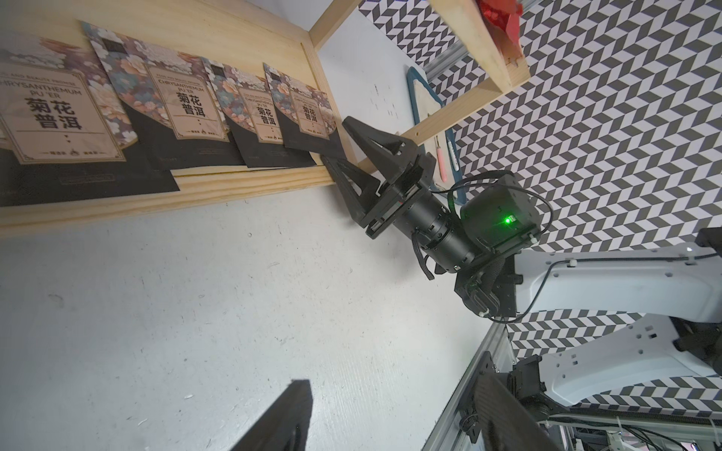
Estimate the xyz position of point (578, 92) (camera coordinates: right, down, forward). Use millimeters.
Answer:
(473, -343, 613)

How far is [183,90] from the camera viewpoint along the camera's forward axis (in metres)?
0.201

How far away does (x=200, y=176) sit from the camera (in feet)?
0.638

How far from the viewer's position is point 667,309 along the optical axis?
0.261m

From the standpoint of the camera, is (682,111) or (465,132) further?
(465,132)

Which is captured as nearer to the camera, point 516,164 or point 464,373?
point 464,373

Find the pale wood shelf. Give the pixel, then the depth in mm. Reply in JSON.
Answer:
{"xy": [242, 187], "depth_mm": 218}

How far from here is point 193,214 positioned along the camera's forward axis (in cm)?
20.0

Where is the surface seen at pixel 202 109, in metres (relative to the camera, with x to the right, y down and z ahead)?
(-0.149, -0.102, 0.208)

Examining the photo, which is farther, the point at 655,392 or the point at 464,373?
the point at 655,392

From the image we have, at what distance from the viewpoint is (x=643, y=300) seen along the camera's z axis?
26.8cm

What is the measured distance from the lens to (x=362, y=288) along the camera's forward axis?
333 mm

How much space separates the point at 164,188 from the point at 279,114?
13.8 cm

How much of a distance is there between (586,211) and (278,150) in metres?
0.735

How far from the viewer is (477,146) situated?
29.89 inches

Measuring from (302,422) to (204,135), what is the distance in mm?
216

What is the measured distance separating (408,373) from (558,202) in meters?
0.600

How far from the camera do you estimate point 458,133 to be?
0.782 meters
